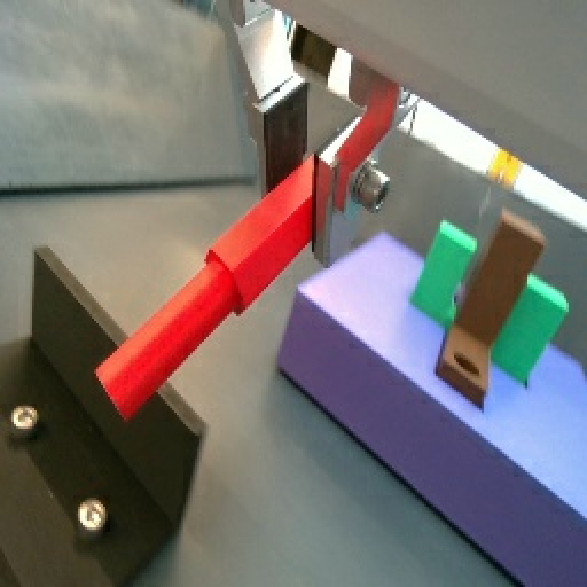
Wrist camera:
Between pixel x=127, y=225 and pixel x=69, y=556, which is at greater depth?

pixel x=127, y=225

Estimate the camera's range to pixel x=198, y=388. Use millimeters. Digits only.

228

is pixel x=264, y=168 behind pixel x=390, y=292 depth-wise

no

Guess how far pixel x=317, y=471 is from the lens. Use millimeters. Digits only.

217

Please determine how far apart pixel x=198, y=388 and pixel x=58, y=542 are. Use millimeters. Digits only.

101

